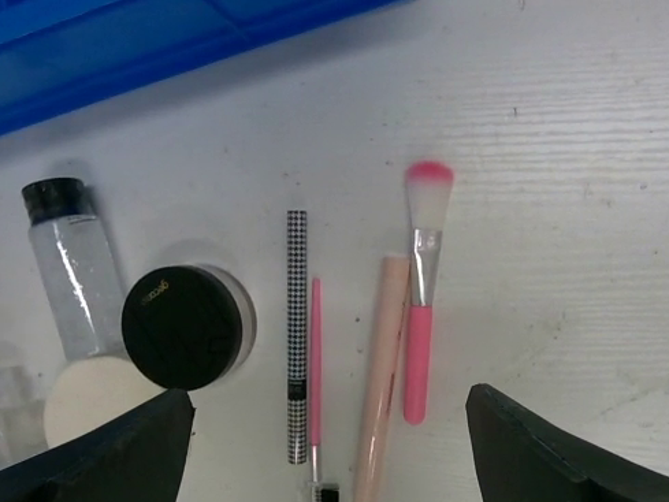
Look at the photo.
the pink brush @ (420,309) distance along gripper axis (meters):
0.09
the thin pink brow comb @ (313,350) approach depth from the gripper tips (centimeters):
8
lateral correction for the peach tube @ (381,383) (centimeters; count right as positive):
2
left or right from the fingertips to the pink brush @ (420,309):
right
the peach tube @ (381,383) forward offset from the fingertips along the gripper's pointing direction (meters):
0.07
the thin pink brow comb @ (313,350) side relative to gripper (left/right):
left
